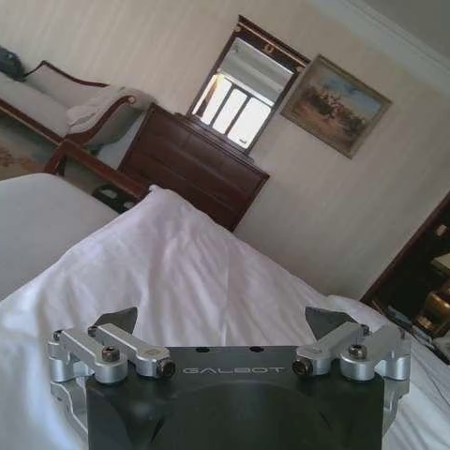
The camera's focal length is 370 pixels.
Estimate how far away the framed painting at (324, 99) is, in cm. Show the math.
Actual size ≈ 80.1 cm
Endpoints: (299, 83), (370, 130)
Size in the image = √((370 − 299)² + (130 − 83)²) = 85 px
Distance = focal length × actual size ÷ size in the image = 370 × 80.1 ÷ 85 = 348.7 cm
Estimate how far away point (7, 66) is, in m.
3.199
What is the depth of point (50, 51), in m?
3.484
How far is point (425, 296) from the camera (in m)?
3.461
